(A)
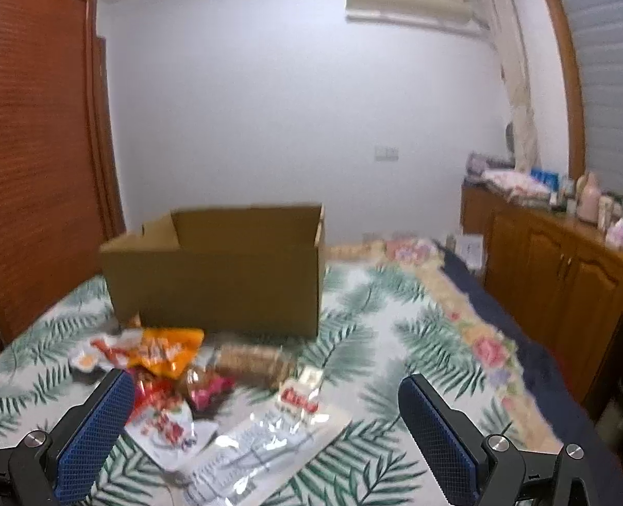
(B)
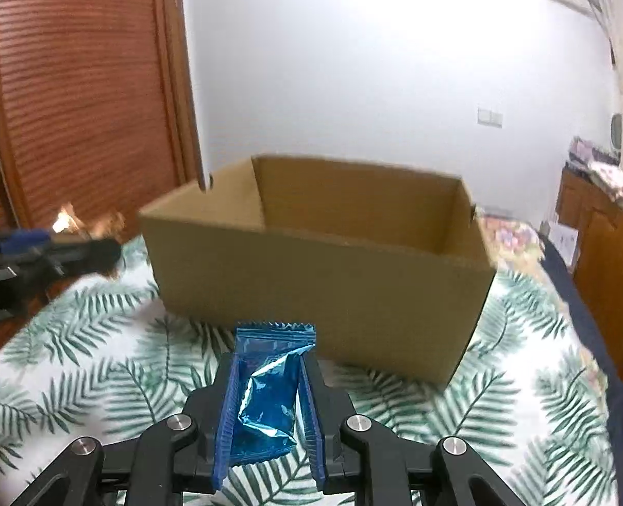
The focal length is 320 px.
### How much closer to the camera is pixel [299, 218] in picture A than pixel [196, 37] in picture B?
118.8cm

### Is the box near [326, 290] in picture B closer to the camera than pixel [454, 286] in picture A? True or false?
true

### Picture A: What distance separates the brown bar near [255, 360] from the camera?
31.5cm

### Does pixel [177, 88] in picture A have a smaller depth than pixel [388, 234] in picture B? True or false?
false

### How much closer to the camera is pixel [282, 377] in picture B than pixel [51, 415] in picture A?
11.7cm

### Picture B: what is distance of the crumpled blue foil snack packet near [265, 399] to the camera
9.6cm

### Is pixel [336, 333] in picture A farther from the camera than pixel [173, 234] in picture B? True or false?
true

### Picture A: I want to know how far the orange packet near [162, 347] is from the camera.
29.1cm

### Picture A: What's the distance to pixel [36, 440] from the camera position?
4.7cm

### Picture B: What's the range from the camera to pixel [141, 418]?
20.6cm

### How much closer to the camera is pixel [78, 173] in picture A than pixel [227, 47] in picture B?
80.1cm

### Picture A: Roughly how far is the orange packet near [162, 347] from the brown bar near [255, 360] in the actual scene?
9.9cm

